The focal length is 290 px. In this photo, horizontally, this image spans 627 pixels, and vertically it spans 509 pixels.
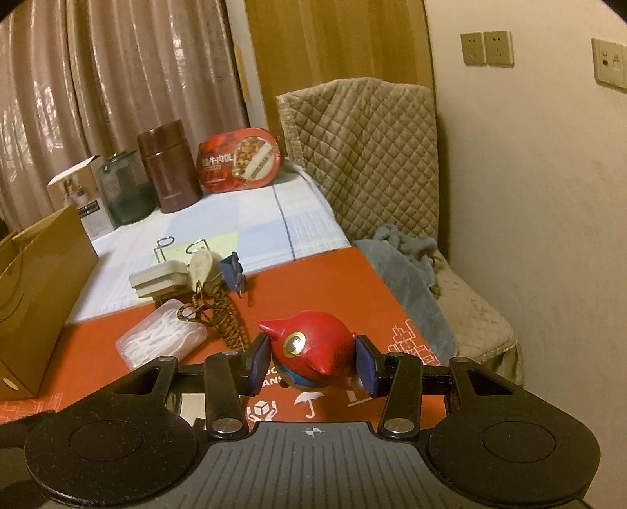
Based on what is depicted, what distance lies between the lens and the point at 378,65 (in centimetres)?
63.2

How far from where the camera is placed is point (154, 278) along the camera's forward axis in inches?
11.69

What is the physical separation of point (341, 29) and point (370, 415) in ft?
2.65

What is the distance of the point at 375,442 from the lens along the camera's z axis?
5.2 centimetres

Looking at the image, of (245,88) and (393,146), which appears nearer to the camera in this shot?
(393,146)

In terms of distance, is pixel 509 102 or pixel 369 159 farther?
pixel 369 159

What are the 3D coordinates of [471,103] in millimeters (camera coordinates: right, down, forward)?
(414, -436, 589)

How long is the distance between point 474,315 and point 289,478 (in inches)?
28.05

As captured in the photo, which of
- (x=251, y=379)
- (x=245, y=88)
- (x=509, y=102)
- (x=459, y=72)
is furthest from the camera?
(x=245, y=88)

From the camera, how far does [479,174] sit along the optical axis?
66.8cm

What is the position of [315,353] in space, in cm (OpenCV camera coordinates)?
(0.1, 3.4, 11.6)

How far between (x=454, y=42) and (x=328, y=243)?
2.259ft

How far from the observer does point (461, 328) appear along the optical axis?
23.90 inches

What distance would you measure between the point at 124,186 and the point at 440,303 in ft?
2.66

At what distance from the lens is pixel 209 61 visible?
45.53 inches

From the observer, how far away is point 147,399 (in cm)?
6.0

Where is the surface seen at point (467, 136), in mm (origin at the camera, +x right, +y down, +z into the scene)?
(422, -368, 659)

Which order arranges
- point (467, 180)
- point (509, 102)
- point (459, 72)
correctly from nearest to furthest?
point (509, 102), point (459, 72), point (467, 180)

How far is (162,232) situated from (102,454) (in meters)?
0.55

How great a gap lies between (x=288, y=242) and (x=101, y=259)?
1.296 feet

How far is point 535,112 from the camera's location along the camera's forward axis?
1.366 feet

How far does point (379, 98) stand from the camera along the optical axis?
0.63m

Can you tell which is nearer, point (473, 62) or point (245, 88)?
point (473, 62)
